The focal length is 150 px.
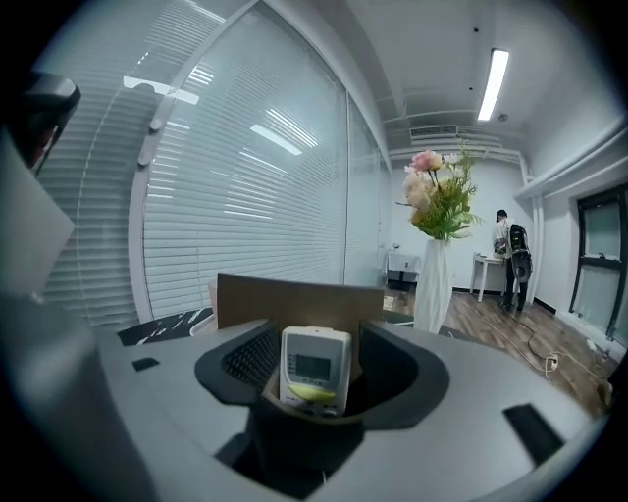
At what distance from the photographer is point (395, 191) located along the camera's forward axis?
116.21 inches

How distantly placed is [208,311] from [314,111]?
111.8 centimetres

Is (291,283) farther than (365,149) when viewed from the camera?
No

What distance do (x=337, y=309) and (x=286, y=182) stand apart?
2.068 ft

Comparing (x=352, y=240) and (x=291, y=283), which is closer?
(x=291, y=283)

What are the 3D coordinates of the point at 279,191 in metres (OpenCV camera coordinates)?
(-0.160, -0.244, 0.594)

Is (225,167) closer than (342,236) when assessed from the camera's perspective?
Yes

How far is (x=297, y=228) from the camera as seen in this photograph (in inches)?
27.88

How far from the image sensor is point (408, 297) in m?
2.391

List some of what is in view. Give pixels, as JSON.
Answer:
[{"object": "remote", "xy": [314, 369]}]

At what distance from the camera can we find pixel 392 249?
3.002 metres

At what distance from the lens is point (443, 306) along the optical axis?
229 millimetres

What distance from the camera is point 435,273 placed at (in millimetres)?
239

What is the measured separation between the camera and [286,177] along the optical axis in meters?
0.615

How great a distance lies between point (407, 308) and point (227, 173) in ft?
8.243

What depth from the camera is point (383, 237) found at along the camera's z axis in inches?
92.85

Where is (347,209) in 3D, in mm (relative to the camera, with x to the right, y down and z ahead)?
(240, -311, 1117)

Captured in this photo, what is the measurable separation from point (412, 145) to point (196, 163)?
11.498 ft
